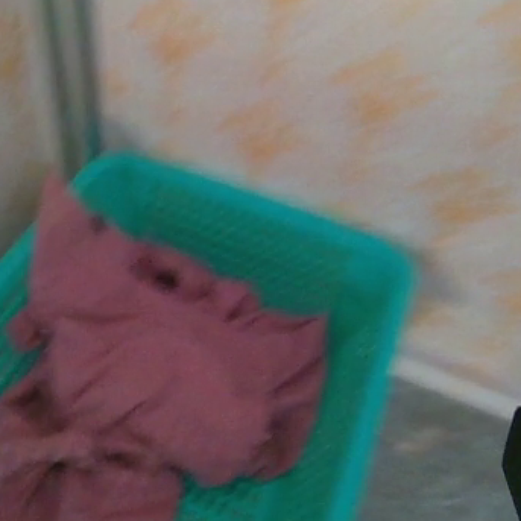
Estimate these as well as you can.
sideways offset of the maroon cloth at pixel <167, 377> from fingertips:
left 3 cm
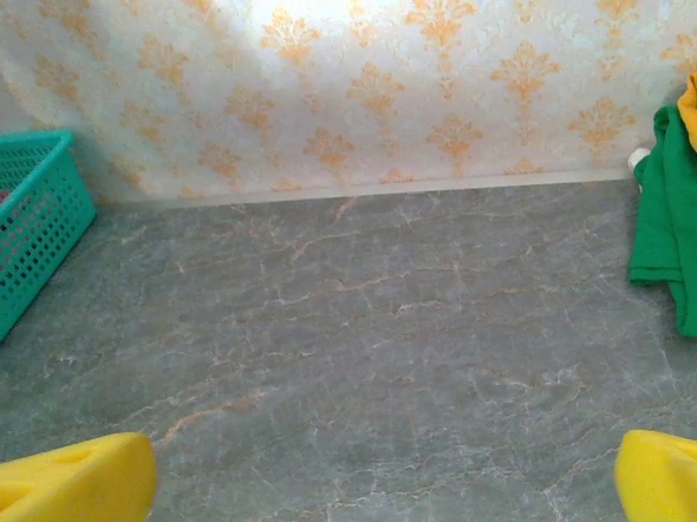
sideways offset of the cloth at pixel <686, 247> from fingertips:
right 23 cm
